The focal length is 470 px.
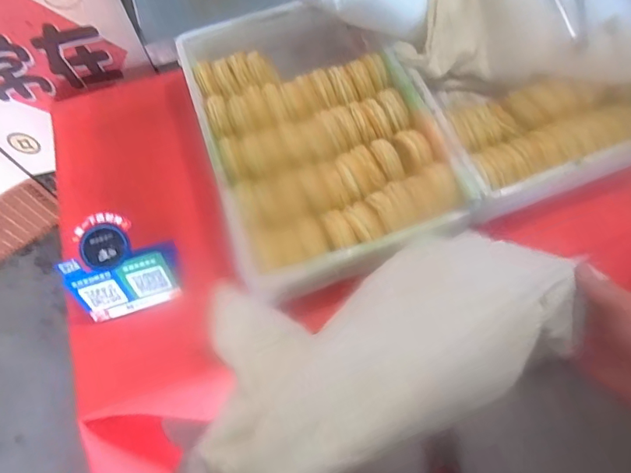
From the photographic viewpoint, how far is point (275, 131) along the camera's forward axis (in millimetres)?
911

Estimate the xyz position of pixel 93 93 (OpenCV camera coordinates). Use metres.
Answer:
(-0.550, -0.357, 1.141)

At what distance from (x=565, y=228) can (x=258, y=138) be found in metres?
0.709

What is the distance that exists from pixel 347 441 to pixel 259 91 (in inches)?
27.51

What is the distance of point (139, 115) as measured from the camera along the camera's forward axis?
42.29 inches

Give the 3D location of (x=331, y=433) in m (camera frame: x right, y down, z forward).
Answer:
(0.014, 0.170, 0.415)

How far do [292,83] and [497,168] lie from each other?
0.429 m

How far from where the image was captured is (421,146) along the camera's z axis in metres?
0.858

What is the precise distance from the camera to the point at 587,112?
2.993 ft

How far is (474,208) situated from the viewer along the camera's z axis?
0.776 m

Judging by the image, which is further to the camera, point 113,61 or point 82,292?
point 113,61

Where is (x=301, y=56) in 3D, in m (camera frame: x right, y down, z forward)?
(-0.032, -0.432, 1.084)

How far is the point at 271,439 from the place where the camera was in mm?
412

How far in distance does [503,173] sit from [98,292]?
0.749 m

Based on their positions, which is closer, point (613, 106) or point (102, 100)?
point (613, 106)

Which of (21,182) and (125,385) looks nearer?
(125,385)

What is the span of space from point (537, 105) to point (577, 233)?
0.303 m

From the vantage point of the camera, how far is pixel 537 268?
1.559 ft

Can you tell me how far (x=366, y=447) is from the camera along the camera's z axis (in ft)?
1.346

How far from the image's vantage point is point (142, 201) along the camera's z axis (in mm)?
971

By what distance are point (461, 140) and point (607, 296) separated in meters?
0.468

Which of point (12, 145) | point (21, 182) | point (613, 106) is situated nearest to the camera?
point (613, 106)

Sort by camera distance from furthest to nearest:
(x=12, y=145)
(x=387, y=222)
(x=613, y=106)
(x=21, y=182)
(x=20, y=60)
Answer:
1. (x=21, y=182)
2. (x=12, y=145)
3. (x=20, y=60)
4. (x=613, y=106)
5. (x=387, y=222)
